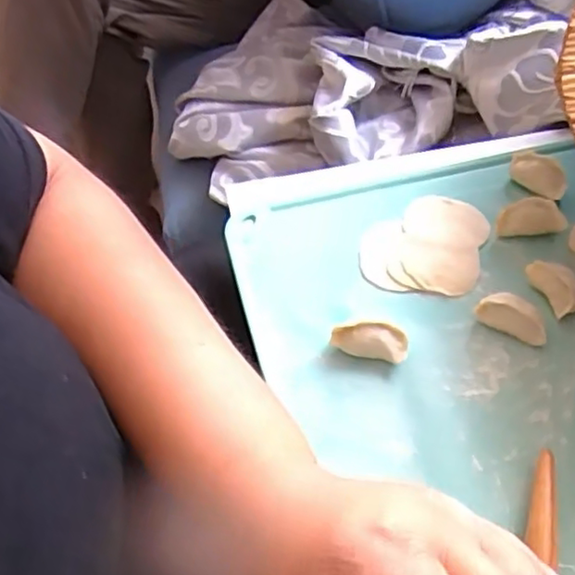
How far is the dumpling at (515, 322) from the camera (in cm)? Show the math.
Edges: (475, 307), (547, 340)
Actual size: about 5.7 cm
Size in pixels = sqrt((547 - 475)^2 + (340 - 307)^2) = 79 px
Focal length: about 640 px
Depth = focal length * actual size / size in pixels = 640 * 5.7 / 79 = 46.2 cm
